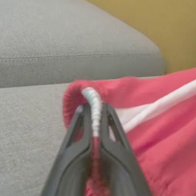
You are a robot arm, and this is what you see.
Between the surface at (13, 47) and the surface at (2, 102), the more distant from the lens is the surface at (13, 47).
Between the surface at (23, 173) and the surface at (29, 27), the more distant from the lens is the surface at (29, 27).
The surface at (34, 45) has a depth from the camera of 44 centimeters.
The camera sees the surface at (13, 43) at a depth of 42 centimeters.
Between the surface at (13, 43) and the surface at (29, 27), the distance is 7 centimeters.
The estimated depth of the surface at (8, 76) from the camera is 40 centimeters.
